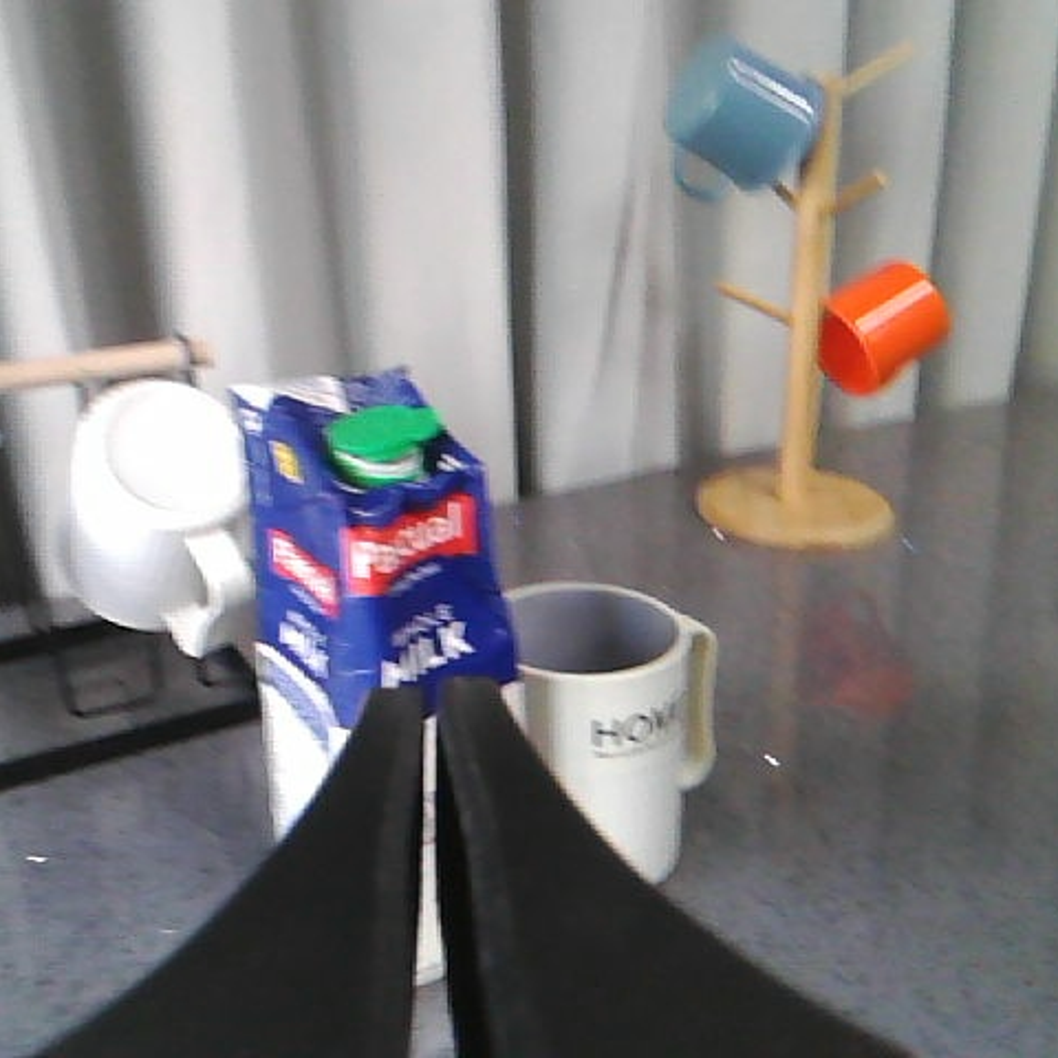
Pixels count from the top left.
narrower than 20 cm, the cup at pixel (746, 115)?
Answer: yes
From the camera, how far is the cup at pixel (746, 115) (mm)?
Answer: Estimated at 676 mm.
